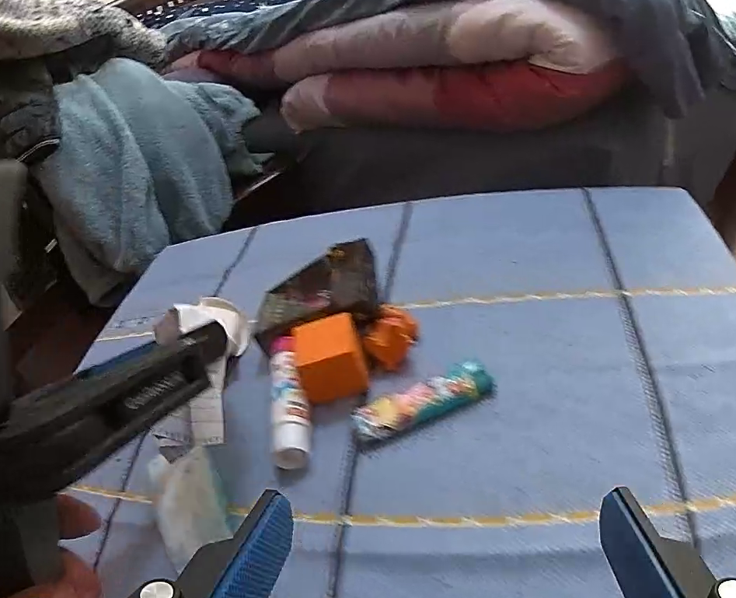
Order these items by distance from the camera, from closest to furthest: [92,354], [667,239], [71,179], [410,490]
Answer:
[410,490] → [667,239] → [92,354] → [71,179]

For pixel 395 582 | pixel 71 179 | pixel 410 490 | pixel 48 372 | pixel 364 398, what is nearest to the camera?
pixel 395 582

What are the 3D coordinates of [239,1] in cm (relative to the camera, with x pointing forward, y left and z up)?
(176.1, 61.2, 132.6)

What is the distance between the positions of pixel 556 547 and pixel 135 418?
17.4cm

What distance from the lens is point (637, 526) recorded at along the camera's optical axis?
0.256 feet

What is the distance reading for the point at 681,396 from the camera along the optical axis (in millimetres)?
210

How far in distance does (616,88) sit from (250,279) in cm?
42.8

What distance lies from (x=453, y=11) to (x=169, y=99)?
0.447 m

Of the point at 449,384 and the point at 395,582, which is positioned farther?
the point at 449,384

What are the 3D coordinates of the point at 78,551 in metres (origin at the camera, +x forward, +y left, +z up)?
(0.237, 0.198, -0.152)

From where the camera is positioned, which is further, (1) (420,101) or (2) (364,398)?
(1) (420,101)

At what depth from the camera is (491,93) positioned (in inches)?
19.36

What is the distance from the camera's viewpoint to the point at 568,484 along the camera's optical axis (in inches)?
7.67

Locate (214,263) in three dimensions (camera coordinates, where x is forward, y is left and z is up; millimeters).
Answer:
(463, 155, 39)

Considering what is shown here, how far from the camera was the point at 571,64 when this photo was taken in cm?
39.6

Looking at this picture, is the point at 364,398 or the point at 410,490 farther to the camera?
the point at 364,398

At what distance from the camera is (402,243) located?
392 millimetres

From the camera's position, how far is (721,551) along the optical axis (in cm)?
14.2

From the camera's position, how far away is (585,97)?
1.401 feet

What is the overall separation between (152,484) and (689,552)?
0.272 meters

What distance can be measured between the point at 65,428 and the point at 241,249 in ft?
1.218

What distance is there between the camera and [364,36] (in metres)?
0.590

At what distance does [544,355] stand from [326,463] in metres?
0.138
